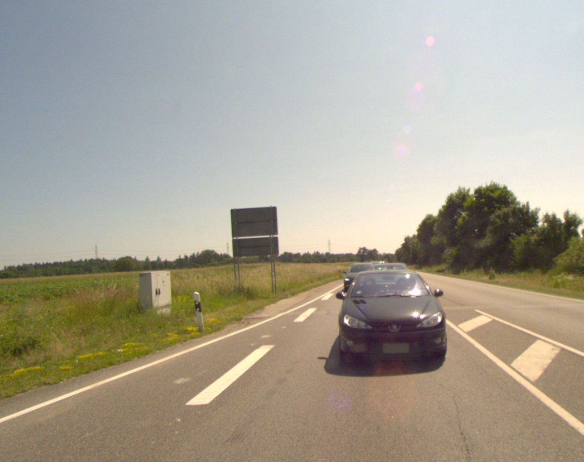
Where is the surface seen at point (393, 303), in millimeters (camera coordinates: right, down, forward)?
(1977, 1375, 7607)

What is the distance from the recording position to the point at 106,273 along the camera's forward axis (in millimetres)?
73165

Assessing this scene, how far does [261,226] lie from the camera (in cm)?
2106

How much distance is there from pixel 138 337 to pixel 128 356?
8.17 ft

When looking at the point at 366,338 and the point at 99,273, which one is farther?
the point at 99,273

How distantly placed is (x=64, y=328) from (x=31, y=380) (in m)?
4.97

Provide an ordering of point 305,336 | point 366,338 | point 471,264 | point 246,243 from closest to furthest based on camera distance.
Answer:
point 366,338 < point 305,336 < point 246,243 < point 471,264

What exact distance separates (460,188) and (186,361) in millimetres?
51754

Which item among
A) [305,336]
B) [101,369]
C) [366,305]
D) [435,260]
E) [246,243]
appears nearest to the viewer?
[366,305]

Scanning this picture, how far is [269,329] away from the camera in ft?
35.1

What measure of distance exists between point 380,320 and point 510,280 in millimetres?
23112

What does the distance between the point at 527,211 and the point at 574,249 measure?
13.3 metres

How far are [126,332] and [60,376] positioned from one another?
417 centimetres

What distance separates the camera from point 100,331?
11.1m

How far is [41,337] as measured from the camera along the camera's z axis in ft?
33.7

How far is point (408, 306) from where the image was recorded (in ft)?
20.6

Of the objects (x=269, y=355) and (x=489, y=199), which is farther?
(x=489, y=199)

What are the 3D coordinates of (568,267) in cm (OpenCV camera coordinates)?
(1733, 218, 2287)

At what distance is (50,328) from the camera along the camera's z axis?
10674 millimetres

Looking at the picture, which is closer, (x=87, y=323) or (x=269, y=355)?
(x=269, y=355)

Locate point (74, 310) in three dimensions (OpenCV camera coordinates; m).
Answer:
(-5.95, 2.33, 13.07)

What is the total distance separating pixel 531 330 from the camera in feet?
26.6

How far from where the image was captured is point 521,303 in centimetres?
1294
